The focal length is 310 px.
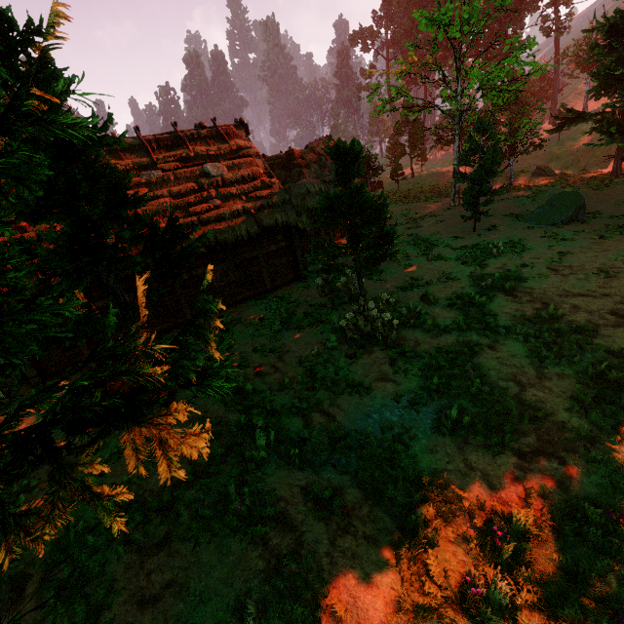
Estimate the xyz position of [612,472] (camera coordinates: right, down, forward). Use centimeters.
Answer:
(505, 269, 523)

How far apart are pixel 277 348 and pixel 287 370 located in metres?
1.41

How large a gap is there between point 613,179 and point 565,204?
9.59 meters

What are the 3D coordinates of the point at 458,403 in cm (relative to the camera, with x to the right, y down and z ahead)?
(338, 210, 719)

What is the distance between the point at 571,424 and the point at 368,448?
402 cm

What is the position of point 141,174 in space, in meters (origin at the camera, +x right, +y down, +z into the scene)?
(-7.31, -5.93, 13.41)

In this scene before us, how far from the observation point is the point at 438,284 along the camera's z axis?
13.7 m

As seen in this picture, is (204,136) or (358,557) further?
(204,136)

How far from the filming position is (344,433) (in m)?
6.89

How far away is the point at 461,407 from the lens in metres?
7.07

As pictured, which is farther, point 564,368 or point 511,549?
point 564,368

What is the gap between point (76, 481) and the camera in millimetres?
2293

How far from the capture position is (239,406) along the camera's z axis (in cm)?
766

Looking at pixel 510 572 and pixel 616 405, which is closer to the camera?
pixel 510 572

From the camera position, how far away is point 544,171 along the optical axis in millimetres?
28844

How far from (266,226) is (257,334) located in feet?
17.3

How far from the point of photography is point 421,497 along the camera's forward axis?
5.36 metres

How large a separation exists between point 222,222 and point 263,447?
10337 mm

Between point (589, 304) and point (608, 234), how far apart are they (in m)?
8.13

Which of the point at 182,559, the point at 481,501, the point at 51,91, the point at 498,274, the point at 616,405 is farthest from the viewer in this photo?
the point at 498,274

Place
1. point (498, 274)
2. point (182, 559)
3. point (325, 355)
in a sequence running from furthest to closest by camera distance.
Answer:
1. point (498, 274)
2. point (325, 355)
3. point (182, 559)

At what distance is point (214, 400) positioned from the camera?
26.6 ft

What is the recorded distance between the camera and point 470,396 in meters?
7.31
